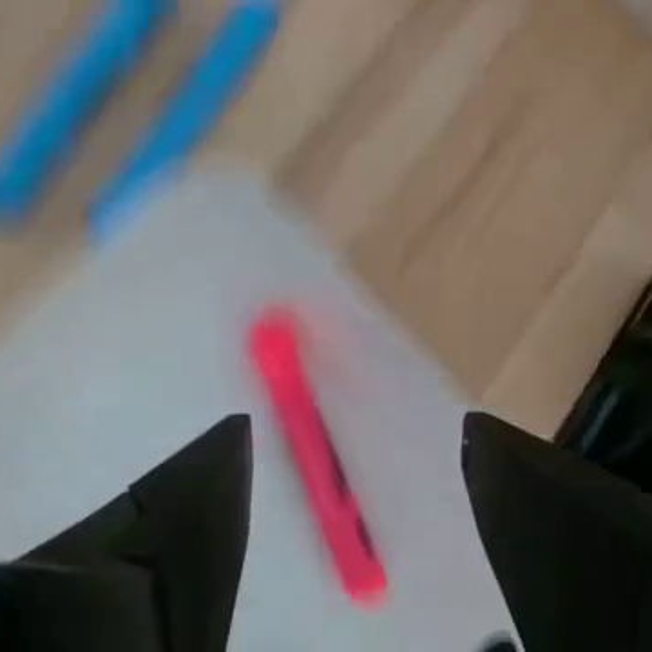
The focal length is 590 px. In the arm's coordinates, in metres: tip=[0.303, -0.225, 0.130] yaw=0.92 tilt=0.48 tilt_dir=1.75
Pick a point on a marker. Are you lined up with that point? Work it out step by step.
Marker: at (316, 451)
Going straight down, the gripper lands at: (213, 377)
Gap right in the picture ≈ 0.041 m
Gap up in the picture ≈ -0.031 m
Picture right, in the arm's axes = (cos(yaw), sin(yaw)) = (cos(0.92), sin(0.92)) = (0.606, 0.796)
Picture up, in the arm's axes = (-sin(yaw), cos(yaw)) = (-0.796, 0.606)
Move = gap right × picture right + gap up × picture up = 0.041 × (0.606, 0.796) + (-0.031) × (-0.796, 0.606) = (0.050, 0.014) m
Goal = tip + move = (0.303, -0.225) + (0.050, 0.014) = (0.353, -0.211) m
Distance to move = √(0.050² + 0.014²) = 0.052 m
Lined up (within 0.02 m)? 0.052 ≥ 0.02, so no
